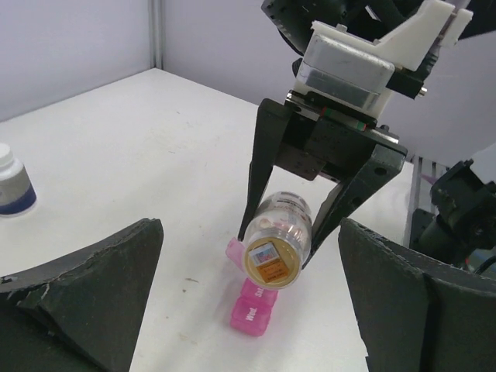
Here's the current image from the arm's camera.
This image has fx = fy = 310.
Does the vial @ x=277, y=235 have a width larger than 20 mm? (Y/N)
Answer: Y
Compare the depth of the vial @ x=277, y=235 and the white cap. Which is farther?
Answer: The white cap is deeper.
